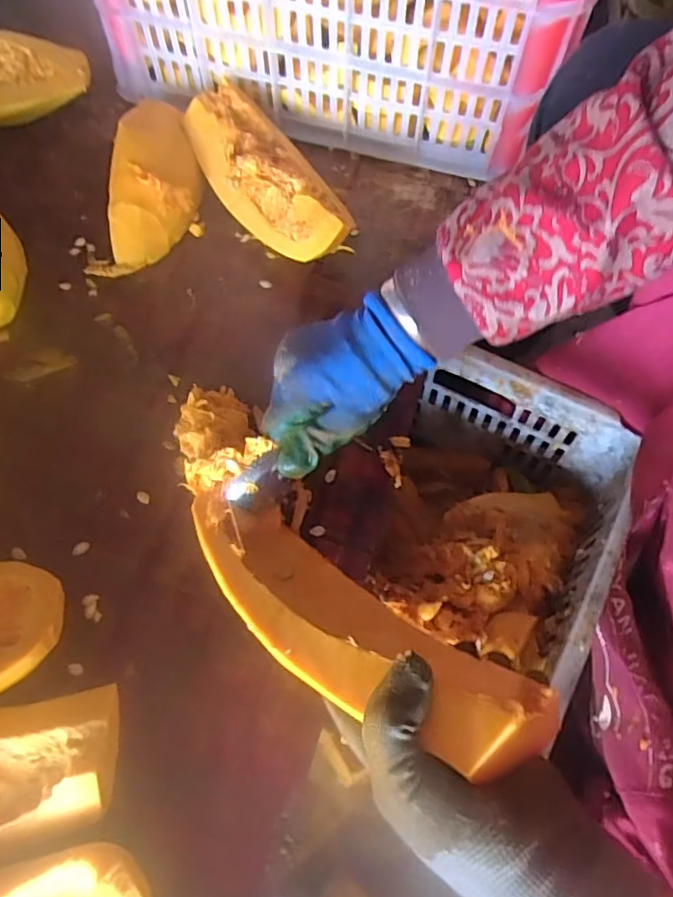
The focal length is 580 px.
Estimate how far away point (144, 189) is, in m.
0.551
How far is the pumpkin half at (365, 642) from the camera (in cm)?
33.8
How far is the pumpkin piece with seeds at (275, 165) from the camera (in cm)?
59.4
